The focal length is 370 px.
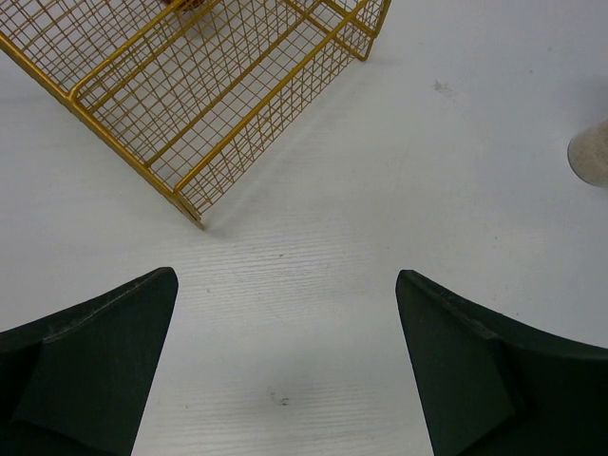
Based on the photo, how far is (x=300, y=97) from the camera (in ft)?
1.252

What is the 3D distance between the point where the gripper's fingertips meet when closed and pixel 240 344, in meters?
0.206

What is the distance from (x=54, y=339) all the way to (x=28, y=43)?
17.03 inches

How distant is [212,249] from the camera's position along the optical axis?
0.350 meters

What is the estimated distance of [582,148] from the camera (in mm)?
367

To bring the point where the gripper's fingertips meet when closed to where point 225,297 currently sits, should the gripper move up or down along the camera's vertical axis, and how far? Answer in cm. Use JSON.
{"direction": "down", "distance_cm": 4.1}

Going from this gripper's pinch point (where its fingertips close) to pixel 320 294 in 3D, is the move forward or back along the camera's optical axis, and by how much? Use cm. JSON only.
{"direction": "forward", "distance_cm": 19.5}

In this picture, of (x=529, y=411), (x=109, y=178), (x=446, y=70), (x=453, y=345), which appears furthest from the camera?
(x=446, y=70)

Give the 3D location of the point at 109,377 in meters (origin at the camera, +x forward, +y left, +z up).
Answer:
(0.099, 0.051, -0.039)

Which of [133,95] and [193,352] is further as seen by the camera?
[133,95]

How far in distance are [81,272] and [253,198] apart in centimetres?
17.4

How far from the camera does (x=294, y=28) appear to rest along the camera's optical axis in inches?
15.93

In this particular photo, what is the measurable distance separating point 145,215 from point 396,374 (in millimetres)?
276

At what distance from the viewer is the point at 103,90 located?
37.6 centimetres

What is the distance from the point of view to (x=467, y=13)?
0.420m

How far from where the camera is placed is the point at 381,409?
0.325 meters

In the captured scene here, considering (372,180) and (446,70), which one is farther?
(446,70)

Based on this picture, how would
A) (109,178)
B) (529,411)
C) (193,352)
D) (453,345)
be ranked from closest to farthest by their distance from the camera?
(529,411) < (453,345) < (193,352) < (109,178)

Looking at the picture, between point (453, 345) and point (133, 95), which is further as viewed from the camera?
point (133, 95)

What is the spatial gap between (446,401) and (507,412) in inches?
1.27

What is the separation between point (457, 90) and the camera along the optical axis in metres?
0.397

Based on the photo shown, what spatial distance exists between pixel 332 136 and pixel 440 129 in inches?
4.47

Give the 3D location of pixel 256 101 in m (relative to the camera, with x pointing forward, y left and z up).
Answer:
(0.383, 0.045, 0.138)

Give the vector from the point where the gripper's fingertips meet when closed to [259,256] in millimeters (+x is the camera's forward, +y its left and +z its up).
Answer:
(201, 32, -4)

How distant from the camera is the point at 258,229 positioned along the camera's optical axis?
35.6cm

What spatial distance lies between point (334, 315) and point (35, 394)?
0.934 feet

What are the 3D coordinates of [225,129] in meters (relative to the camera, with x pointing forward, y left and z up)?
(0.375, 0.075, 0.106)
